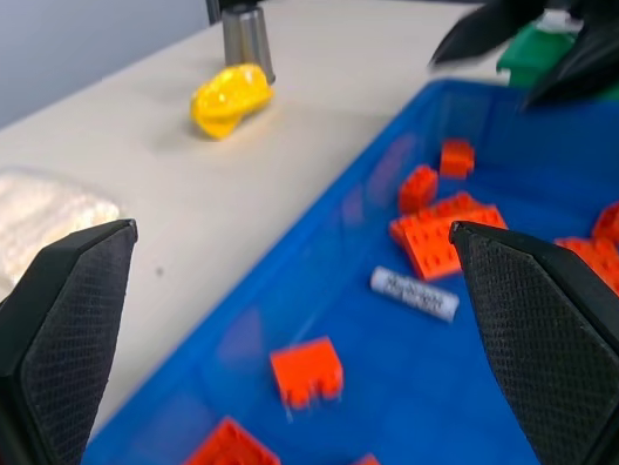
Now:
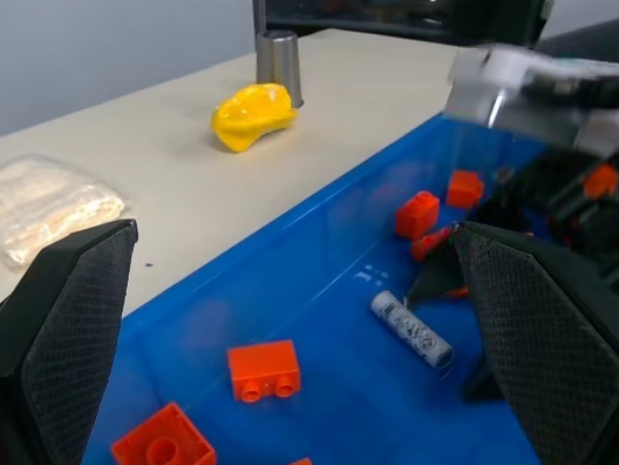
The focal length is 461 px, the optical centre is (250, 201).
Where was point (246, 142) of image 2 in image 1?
[229, 128]
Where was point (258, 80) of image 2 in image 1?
[228, 60]
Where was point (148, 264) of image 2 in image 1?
[158, 271]
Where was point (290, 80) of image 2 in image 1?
[260, 57]
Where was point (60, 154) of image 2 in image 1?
[34, 161]
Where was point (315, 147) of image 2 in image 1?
[298, 124]
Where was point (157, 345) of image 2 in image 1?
[210, 371]
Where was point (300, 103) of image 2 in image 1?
[273, 78]
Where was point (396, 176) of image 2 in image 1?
[397, 156]
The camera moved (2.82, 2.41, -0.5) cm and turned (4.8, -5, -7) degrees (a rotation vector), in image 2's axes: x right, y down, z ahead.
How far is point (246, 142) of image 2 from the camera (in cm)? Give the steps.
Match in image 1: (229, 128)
Lens distortion: small
With the camera's turn undone = (229, 128) rotated by (-4.8, 5, 7) degrees = (276, 168)
Parallax in x = 276 - 246 = 30 px
Pixels from centre = 276 - 250 = 26 px
Depth = (focal length * move right - pixels from centre * move ahead) / parallax = (461 * 2.82 - 26 * (-0.5)) / 30 = (1300.02 - (-13)) / 30 = 1313.02 / 30 = 43.8 cm
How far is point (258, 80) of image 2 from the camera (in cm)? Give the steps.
Match in image 1: (228, 60)
Lens distortion: small
With the camera's turn undone = (228, 60) rotated by (-4.8, 5, 7) degrees = (283, 102)
Parallax in x = 283 - 258 = 25 px
Pixels from centre = 283 - 250 = 33 px
Depth = (focal length * move right - pixels from centre * move ahead) / parallax = (461 * 2.82 - 33 * (-0.5)) / 25 = (1300.02 - (-16.5)) / 25 = 1316.52 / 25 = 52.7 cm
